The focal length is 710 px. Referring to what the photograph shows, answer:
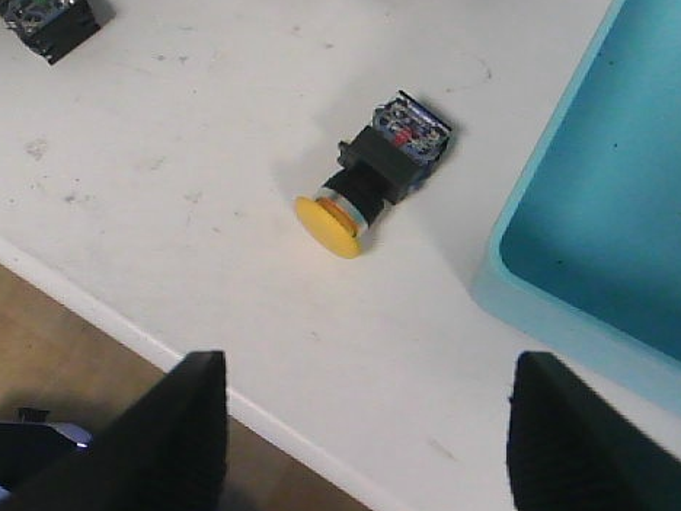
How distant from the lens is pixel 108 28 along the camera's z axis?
0.380 meters

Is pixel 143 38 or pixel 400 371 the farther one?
pixel 143 38

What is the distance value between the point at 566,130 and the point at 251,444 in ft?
3.032

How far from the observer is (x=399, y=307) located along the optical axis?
0.345m

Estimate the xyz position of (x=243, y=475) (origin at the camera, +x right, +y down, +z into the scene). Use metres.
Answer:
(-0.153, 0.350, 1.163)

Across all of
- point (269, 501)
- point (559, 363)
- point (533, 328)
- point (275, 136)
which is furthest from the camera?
point (269, 501)

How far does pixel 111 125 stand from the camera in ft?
1.208

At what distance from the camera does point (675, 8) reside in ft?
1.210

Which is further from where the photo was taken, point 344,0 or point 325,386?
point 344,0

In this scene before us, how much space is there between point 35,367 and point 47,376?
0.023m

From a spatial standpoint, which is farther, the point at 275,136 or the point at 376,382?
the point at 275,136

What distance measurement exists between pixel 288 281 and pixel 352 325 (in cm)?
3.8

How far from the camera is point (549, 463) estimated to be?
0.098m

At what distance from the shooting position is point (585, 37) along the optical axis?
376mm

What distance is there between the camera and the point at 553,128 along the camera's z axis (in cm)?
26.7

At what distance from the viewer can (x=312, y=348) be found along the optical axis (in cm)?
34.1

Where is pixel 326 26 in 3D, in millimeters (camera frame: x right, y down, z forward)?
(-7, -123, 380)

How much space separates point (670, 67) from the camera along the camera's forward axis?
36.1 cm

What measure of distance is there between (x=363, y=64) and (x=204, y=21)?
0.286 ft

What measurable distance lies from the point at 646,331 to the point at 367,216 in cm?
14.3

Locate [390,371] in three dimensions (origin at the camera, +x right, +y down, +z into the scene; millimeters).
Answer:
(24, 55, 337)

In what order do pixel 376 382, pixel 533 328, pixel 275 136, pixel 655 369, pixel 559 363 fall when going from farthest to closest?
pixel 275 136 → pixel 376 382 → pixel 533 328 → pixel 655 369 → pixel 559 363

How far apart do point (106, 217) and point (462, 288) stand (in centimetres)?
17.8
